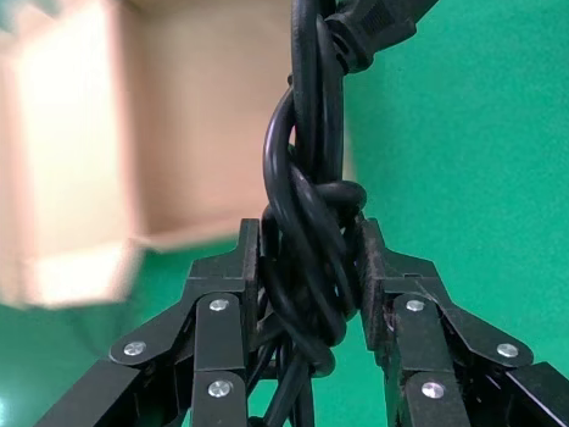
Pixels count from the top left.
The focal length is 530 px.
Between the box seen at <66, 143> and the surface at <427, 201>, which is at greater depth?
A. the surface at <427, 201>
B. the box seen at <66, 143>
B
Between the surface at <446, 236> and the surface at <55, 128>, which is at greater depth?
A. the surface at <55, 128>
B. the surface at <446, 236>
A
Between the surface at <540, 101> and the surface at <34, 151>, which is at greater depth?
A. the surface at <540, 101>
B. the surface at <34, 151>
B
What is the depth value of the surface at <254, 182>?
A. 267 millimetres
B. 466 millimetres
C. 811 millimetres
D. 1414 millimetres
B
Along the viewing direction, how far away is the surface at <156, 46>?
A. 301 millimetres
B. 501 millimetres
B
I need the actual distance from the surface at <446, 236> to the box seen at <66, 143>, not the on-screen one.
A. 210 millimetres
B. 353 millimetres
B
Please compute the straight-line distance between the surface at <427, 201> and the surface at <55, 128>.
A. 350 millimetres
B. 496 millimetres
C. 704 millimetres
A
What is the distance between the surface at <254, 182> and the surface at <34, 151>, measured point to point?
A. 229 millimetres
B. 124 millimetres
A
